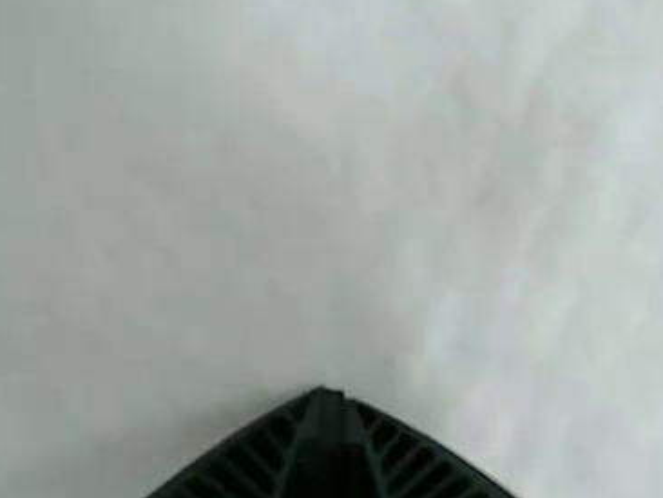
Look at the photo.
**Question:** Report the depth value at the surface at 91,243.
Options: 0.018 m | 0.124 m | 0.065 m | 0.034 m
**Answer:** 0.124 m

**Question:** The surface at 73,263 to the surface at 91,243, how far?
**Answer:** 0.004 m

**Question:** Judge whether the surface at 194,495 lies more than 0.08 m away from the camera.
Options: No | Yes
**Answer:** Yes

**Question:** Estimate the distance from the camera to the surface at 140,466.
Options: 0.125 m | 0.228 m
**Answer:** 0.125 m

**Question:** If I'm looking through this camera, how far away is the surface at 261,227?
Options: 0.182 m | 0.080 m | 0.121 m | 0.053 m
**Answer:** 0.121 m

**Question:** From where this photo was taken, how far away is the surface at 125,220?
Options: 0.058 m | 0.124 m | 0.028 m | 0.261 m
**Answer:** 0.124 m

